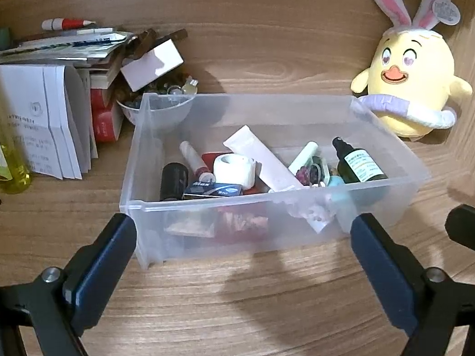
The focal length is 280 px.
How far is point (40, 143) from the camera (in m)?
0.244
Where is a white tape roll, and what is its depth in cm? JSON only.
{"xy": [232, 168], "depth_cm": 25.5}
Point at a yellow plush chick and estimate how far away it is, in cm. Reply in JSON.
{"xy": [409, 80], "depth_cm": 34.4}
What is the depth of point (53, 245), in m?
0.200
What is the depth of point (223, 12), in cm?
37.0
